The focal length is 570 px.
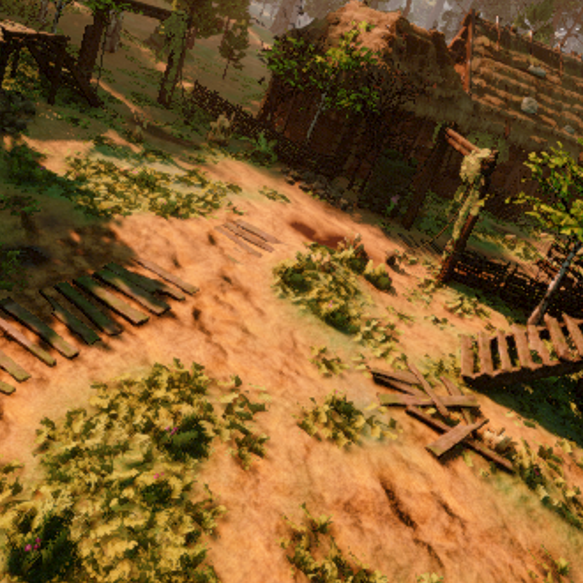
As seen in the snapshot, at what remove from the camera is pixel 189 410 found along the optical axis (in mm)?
7672

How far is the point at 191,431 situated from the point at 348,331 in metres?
4.68

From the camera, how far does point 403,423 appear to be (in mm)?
9605

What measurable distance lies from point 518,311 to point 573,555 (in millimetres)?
7654

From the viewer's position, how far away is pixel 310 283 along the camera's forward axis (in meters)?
12.3

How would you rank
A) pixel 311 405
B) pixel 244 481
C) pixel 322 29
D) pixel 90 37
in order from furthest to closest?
pixel 322 29 → pixel 90 37 → pixel 311 405 → pixel 244 481

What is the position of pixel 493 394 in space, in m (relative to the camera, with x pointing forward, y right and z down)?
(11.15, 3.88, 1.87)

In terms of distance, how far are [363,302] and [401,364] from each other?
77.0 inches

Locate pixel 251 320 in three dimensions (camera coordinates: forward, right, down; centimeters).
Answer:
(1068, -71, 45)

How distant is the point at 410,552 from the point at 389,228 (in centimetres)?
1170

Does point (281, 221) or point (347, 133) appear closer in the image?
point (281, 221)

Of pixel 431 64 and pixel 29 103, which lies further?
pixel 431 64

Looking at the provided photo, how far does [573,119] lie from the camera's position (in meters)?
26.1

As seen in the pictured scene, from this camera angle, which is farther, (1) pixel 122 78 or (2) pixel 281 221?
(1) pixel 122 78

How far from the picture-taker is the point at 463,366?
36.9 ft

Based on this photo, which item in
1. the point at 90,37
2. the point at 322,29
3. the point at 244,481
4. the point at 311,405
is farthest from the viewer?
the point at 322,29

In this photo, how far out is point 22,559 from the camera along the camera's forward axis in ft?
18.9

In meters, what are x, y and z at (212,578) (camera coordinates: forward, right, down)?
(6.44, -0.79, 2.86)

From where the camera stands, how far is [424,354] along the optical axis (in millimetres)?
11619

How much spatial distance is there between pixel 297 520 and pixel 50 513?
2.84 m

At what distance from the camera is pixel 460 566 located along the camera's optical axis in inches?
308

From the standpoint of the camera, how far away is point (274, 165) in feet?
64.8

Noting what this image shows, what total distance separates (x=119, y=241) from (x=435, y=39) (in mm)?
17570
